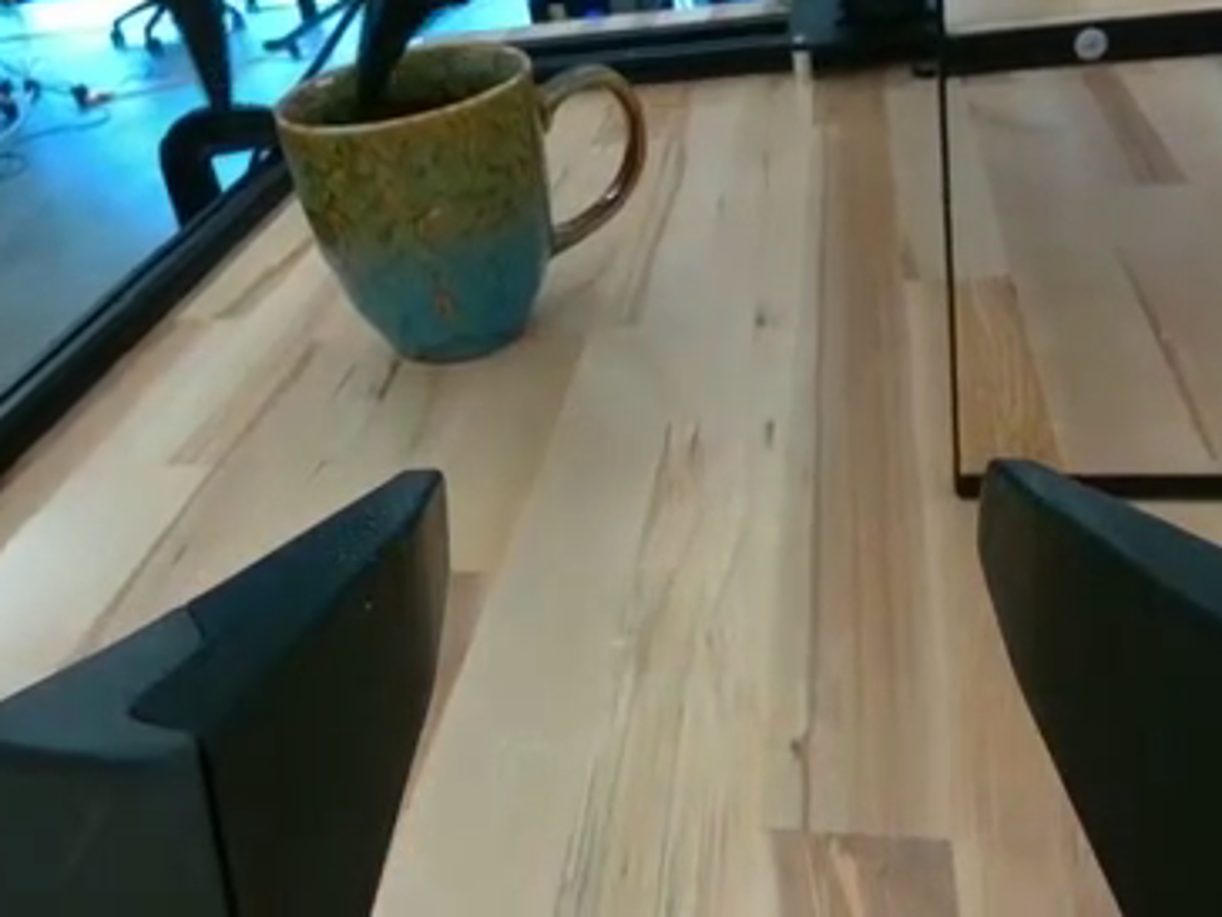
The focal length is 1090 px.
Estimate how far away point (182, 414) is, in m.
0.464
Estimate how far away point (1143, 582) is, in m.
0.078
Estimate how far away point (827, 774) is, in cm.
26.8
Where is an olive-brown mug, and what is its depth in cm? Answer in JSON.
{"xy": [431, 196], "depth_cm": 40.8}
